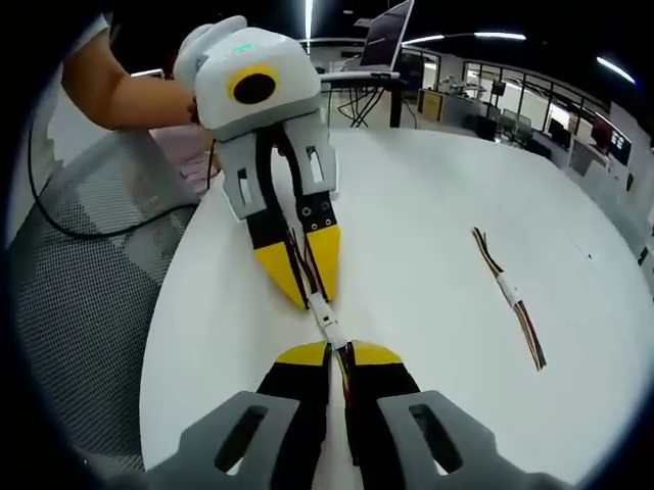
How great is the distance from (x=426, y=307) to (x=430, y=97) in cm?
493.4

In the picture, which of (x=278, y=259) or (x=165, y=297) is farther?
(x=165, y=297)

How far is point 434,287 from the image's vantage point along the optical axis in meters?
0.158

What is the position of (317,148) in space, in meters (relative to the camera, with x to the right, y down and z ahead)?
(-0.011, -0.067, 0.132)

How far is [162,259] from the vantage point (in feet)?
0.666

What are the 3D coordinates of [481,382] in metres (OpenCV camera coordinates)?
(0.100, 0.090, 0.100)

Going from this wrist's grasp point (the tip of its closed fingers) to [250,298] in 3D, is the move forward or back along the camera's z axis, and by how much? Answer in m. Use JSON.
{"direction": "forward", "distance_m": 0.028}

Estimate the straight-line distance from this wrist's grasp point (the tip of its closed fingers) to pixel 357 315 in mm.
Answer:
20

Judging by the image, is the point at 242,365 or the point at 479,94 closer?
the point at 242,365

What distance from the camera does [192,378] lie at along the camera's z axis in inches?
4.23

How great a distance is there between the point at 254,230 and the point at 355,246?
92 millimetres

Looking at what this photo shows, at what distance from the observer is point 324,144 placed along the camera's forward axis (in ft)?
0.435

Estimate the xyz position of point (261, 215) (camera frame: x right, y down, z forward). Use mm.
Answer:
(-47, -21, 132)

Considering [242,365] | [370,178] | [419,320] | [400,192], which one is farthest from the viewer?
[370,178]

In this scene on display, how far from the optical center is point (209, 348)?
12.5cm

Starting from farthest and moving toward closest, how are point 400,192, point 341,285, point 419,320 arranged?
point 400,192 → point 341,285 → point 419,320

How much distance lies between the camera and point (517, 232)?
20.2 cm

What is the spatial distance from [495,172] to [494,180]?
53mm

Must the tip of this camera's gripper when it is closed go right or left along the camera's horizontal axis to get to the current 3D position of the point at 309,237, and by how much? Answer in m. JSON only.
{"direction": "left", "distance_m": 0.027}

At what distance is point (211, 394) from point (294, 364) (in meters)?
0.083

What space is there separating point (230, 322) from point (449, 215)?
24.3 centimetres

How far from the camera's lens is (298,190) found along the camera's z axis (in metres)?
0.135

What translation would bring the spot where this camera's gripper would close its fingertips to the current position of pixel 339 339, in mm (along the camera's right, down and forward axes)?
(-8, 3, 3)

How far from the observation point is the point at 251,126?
0.116 m

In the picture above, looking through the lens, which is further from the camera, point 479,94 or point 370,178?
point 479,94

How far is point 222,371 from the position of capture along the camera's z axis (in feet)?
0.376

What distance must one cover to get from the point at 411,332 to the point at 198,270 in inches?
7.49
